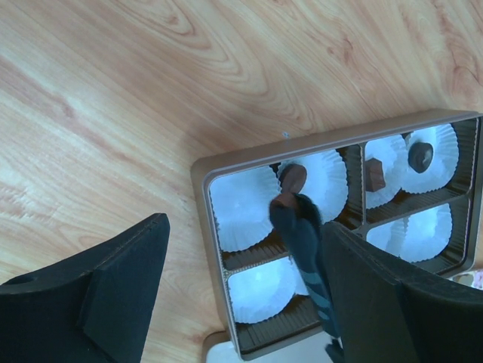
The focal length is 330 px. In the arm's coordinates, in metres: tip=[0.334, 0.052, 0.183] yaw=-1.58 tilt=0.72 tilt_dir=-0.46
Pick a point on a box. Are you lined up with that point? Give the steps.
Box: pixel (201, 174)
Going straight down, the gripper lands at: (181, 163)
Offset right in the image ≈ 0.010 m
Offset up in the image ≈ -0.004 m
Image right, in the arm's axes = (cos(yaw), sin(yaw)) = (cos(-1.58), sin(-1.58)) = (-0.009, -1.000)
Image up, in the arm's axes = (-sin(yaw), cos(yaw)) = (1.000, -0.009)
Move = offset right × image right + offset up × image up = 0.010 × (-0.009, -1.000) + (-0.004) × (1.000, -0.009) = (-0.004, -0.010) m
Target = tip + move = (0.334, 0.052) + (-0.004, -0.010) = (0.330, 0.042) m
Distance to move = √((-0.004)² + (-0.010)²) = 0.011 m
Lined up (within 0.02 m)? 0.011 < 0.02, so yes
